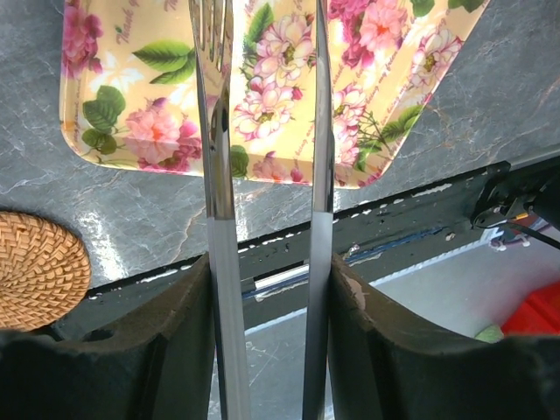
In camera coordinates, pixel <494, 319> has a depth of 0.73 m.
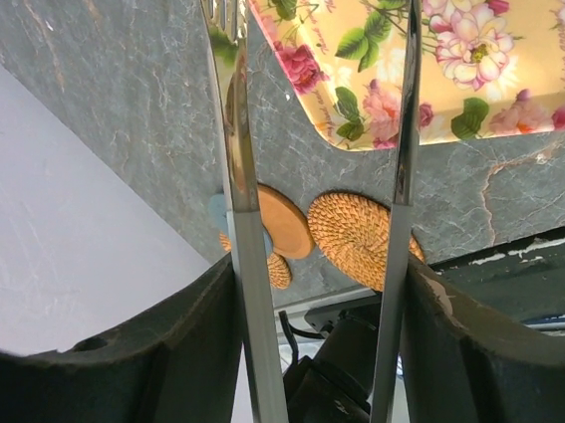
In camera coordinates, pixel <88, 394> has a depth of 0.05 m.
